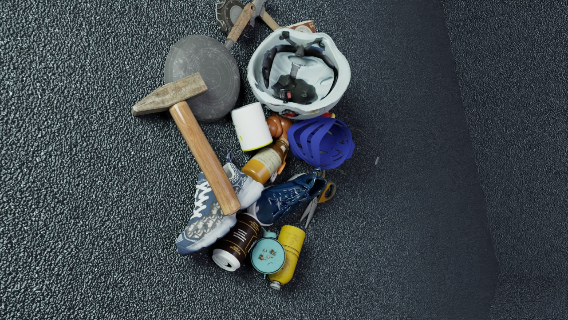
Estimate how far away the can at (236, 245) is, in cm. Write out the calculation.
Edge pixels: (252, 216), (220, 266)
Physical size across the view ~ 14.3 cm
Size in the image = sqrt((252 - 220)**2 + (266 - 216)**2) = 59 px
Focal length ~ 410 px
Distance from the camera = focal length * physical size / size in the image = 410 * 14.3 / 59 = 99.4 cm
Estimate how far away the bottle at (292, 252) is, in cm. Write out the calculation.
Edge pixels: (295, 226), (275, 289)
Physical size across the view ~ 17.8 cm
Size in the image = sqrt((295 - 275)**2 + (289 - 226)**2) = 66 px
Distance from the camera = focal length * physical size / size in the image = 410 * 17.8 / 66 = 110.6 cm
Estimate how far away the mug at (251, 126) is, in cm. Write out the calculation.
Edge pixels: (244, 105), (258, 148)
Physical size across the view ~ 11.5 cm
Size in the image = sqrt((258 - 244)**2 + (148 - 105)**2) = 45 px
Distance from the camera = focal length * physical size / size in the image = 410 * 11.5 / 45 = 104.8 cm
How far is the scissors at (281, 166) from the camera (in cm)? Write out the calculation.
Edge pixels: (288, 151), (270, 181)
Physical size across the view ~ 9.6 cm
Size in the image = sqrt((288 - 270)**2 + (181 - 151)**2) = 35 px
Distance from the camera = focal length * physical size / size in the image = 410 * 9.6 / 35 = 112.5 cm
